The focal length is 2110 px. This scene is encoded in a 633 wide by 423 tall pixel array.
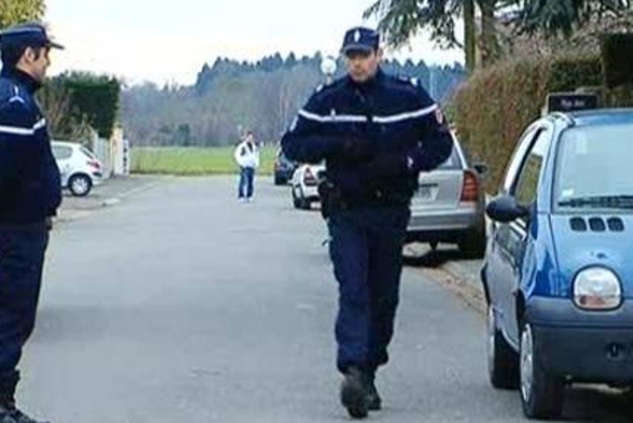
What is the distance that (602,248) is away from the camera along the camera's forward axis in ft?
35.6

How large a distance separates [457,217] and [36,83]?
1493 centimetres

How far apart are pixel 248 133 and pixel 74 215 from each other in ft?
33.5

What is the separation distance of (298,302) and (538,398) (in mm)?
8755

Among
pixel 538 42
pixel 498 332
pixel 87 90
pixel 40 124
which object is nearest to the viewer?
pixel 40 124

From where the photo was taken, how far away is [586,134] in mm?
12196

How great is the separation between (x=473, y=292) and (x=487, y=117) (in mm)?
12552

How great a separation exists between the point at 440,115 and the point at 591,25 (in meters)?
12.4

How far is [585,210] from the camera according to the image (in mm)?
11471

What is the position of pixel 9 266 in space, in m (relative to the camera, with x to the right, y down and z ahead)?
(-1.51, 0.27, 10.41)

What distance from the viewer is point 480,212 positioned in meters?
25.4

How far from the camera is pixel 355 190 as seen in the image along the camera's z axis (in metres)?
11.6

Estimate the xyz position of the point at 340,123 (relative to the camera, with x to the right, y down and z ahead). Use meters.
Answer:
(0.13, -0.49, 11.62)

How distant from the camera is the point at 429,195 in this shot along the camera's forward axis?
25.2 metres

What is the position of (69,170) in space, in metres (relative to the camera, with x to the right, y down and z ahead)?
(-6.59, -1.10, 56.53)

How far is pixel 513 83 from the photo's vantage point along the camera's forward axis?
3096cm

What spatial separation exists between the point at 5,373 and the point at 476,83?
25728 millimetres

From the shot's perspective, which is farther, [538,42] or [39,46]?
[538,42]

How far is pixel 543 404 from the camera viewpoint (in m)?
11.2

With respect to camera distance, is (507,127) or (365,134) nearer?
(365,134)

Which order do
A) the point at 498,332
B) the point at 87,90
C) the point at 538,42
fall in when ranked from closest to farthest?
1. the point at 498,332
2. the point at 538,42
3. the point at 87,90

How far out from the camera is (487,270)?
13.5 meters

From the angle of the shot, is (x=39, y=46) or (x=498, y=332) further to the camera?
(x=498, y=332)
